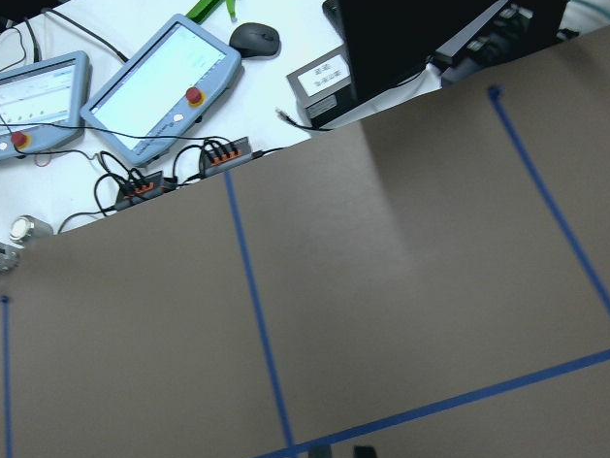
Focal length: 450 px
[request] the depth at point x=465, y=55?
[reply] 717 mm
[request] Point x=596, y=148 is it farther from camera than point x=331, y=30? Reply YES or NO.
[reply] NO
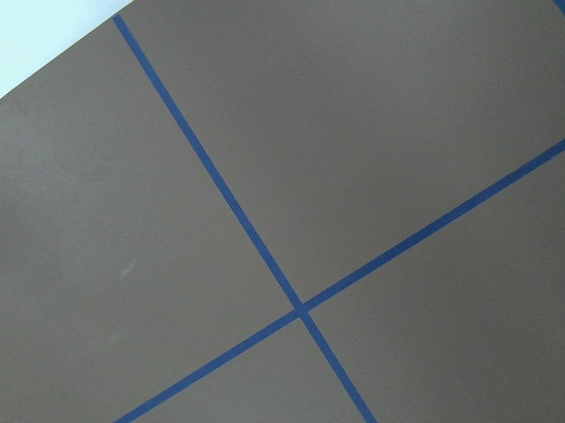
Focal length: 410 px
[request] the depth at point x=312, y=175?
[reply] 444 mm
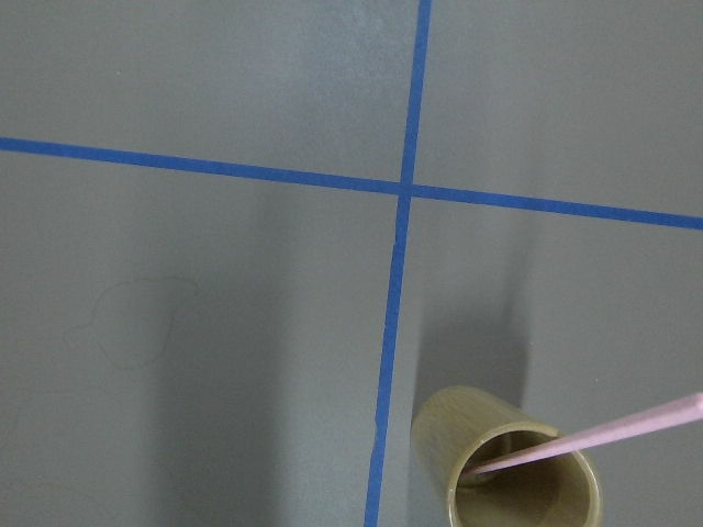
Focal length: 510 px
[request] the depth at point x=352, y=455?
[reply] 387 mm
